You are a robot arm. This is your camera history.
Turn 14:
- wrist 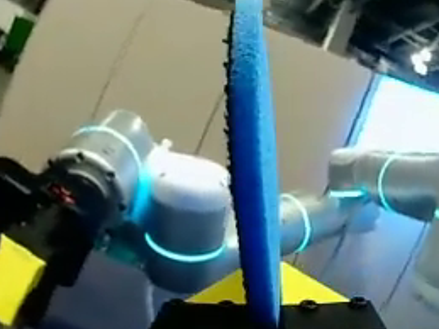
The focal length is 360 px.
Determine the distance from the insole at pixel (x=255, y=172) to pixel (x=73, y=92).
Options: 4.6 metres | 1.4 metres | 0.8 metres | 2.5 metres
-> 2.5 metres
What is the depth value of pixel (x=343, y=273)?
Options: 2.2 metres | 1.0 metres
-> 2.2 metres
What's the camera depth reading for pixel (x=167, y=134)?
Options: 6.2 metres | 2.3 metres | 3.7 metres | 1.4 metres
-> 2.3 metres
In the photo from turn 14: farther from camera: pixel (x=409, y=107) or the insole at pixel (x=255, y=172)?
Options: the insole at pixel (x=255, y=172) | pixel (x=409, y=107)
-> pixel (x=409, y=107)
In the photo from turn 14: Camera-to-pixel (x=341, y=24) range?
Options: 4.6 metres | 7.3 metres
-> 7.3 metres
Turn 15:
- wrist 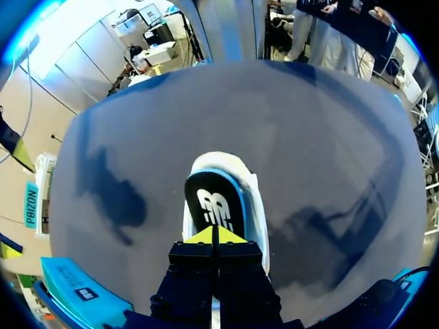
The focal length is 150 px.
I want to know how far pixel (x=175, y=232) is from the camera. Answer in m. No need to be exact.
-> 0.2 metres.
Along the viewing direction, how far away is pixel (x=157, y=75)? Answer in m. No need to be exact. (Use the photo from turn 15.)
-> 0.4 metres.
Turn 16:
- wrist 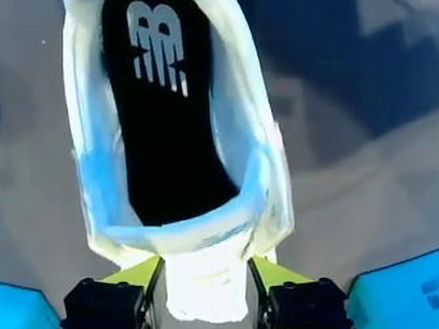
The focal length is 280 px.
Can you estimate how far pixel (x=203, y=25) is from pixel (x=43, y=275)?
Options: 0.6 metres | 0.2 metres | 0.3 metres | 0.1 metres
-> 0.3 metres
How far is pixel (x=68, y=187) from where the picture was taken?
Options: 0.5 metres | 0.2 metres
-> 0.2 metres
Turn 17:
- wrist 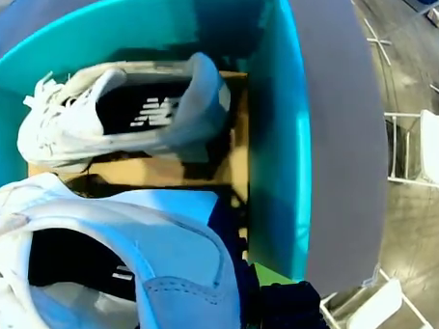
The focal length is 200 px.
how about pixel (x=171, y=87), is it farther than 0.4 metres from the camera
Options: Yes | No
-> No
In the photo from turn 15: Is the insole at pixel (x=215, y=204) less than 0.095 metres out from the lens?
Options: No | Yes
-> No
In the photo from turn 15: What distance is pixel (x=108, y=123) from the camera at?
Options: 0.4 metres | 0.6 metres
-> 0.4 metres
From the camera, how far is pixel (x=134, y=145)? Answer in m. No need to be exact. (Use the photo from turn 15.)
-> 0.3 metres.
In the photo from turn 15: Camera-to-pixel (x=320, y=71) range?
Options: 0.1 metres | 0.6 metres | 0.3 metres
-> 0.3 metres
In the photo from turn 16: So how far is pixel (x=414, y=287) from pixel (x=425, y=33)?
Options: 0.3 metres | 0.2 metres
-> 0.3 metres
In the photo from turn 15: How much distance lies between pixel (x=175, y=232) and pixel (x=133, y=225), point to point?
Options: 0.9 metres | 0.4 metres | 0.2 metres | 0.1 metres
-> 0.1 metres
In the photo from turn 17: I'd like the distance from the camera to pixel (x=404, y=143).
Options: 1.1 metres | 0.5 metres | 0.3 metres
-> 1.1 metres
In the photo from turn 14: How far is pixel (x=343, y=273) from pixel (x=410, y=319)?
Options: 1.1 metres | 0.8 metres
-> 0.8 metres
